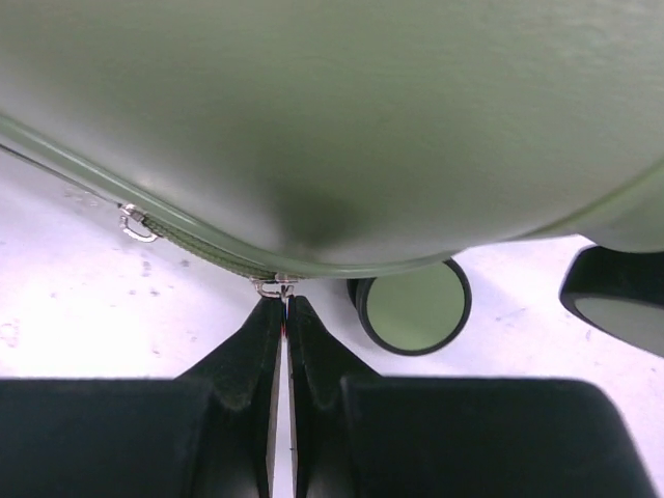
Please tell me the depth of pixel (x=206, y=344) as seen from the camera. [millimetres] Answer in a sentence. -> The camera sees pixel (x=206, y=344) at a depth of 242 millimetres.
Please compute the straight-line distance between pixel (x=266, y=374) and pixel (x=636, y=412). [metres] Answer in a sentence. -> The real-world distance between pixel (x=266, y=374) and pixel (x=636, y=412) is approximately 0.322 metres.
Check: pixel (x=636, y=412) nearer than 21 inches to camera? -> yes
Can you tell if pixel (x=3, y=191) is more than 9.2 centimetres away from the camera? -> yes
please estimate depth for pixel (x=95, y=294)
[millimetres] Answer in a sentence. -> Measured from the camera, pixel (x=95, y=294) is 228 millimetres away.
